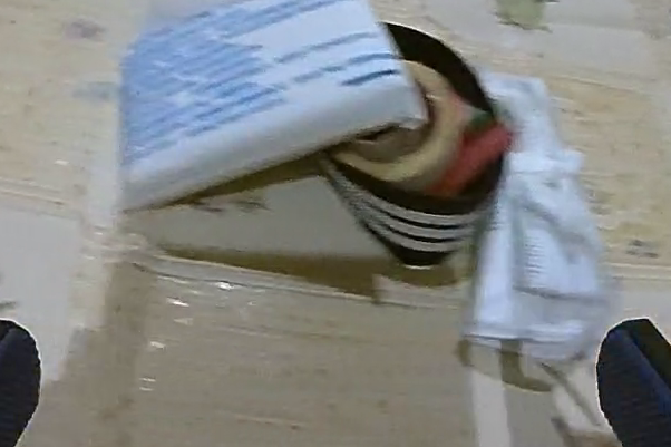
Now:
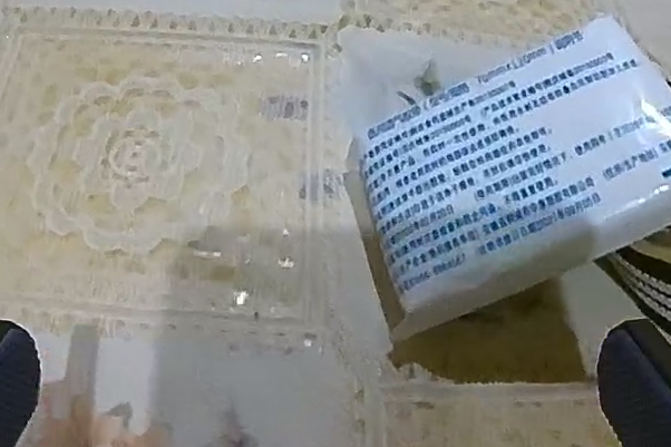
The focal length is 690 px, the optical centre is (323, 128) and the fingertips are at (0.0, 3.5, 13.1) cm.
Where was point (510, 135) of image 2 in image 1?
[232, 48]
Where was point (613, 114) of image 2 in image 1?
[318, 35]
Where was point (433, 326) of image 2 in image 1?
[150, 201]
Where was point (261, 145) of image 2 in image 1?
[56, 57]
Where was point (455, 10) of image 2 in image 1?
out of view
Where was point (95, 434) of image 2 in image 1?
out of view
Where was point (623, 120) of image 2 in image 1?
[324, 40]
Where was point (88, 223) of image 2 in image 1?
out of view
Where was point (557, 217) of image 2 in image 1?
[250, 113]
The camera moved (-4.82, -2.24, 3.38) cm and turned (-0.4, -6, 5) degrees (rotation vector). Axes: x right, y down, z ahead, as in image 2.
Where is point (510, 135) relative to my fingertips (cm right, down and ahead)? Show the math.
Match in image 1: (232, 48)
Lens distortion: small
With the camera's turn undone = (232, 48) rotated by (0.4, 6, -5) degrees = (298, 49)
Parallax in x = 298 - 510 = -212 px
Pixels from centre = 298 - 323 = -25 px
Depth = (focal length × move right - pixels from centre × move ahead) / parallax = (690 × (-4.82) - (-25) × 3.38) / (-212) = (-3325.8 - (-84.5)) / (-212) = -3241.3 / (-212) = 15.3 cm
Right of the camera ≈ 4.3 cm
Down from the camera ≈ 0.2 cm
From the fingertips = (right, down, depth) - fingertips = (4.3, 0.2, 15.3) - (0.0, 3.5, 13.1) = (4.3, -3.3, 2.2) cm
Between the fingers? no
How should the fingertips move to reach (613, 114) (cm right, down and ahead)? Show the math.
Match in image 1: (318, 35)
Lens distortion: too large to triangulate
Depth ≈ 14.0 cm
Right of the camera ≈ 6.3 cm
Down from the camera ≈ -0.3 cm
From the fingertips = (right, down, depth) - fingertips = (6.3, -0.3, 14.0) - (0.0, 3.5, 13.1) = (6.3, -3.8, 0.9) cm
Between the fingers? no
